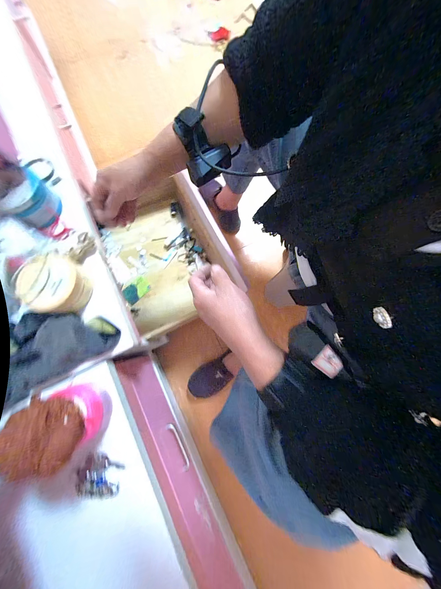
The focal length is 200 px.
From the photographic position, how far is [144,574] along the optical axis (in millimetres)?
407

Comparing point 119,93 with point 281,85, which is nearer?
point 281,85

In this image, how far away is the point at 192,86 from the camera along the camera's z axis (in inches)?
40.13

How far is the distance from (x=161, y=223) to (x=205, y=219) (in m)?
0.20

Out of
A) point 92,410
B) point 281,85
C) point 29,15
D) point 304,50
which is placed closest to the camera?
point 304,50

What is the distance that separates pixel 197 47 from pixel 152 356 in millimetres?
1372

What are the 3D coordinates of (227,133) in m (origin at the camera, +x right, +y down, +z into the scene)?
(0.011, -0.246, 0.306)

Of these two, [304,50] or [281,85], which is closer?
[304,50]

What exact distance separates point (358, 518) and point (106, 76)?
1.54 metres

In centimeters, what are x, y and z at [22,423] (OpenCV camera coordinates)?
(-22.5, 14.7, 22.7)

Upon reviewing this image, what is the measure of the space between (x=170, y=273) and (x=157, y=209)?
23.9 cm

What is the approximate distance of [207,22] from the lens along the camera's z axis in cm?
94.3

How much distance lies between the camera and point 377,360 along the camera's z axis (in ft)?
0.94

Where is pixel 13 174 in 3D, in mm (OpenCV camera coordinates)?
(-350, -203, 339)

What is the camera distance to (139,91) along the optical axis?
989 mm

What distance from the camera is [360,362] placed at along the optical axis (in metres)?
0.30

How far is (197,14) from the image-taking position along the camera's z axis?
0.96 meters

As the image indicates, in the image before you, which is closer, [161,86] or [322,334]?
[322,334]

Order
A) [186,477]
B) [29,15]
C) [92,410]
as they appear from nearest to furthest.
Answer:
[92,410] → [186,477] → [29,15]

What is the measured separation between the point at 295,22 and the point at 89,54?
1199 mm

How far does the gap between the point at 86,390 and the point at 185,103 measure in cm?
141.0

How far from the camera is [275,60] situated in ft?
0.73

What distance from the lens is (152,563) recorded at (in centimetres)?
42.6
